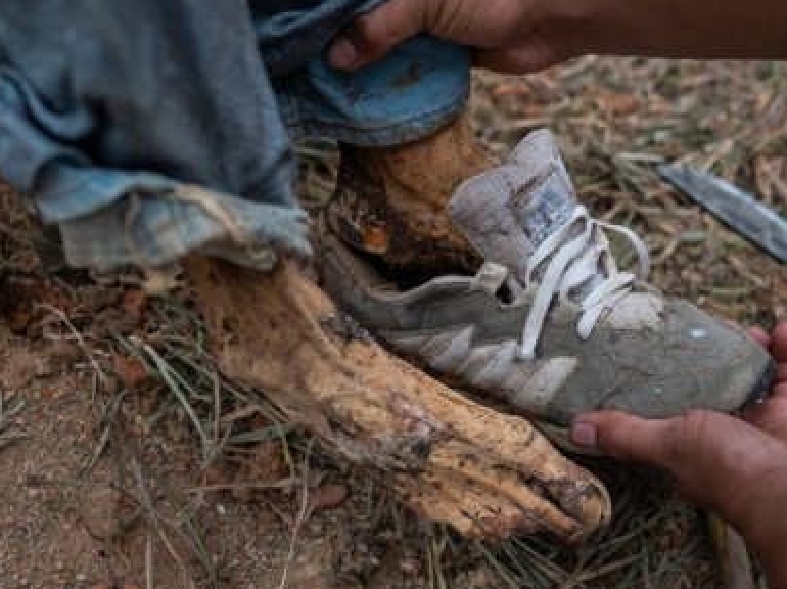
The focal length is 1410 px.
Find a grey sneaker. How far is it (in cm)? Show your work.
Pixel: (550, 311)
Endpoints: (326, 238), (763, 385)
Apparent size = √((763 − 326)² + (385 − 238)²) = 461 px
Actual size ≈ 26.0 cm
Depth = focal length × actual size / apparent size = 1410 × 26.0 / 461 = 79.5 cm
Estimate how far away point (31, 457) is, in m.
0.808
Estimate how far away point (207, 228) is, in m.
0.611
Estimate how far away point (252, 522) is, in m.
0.813
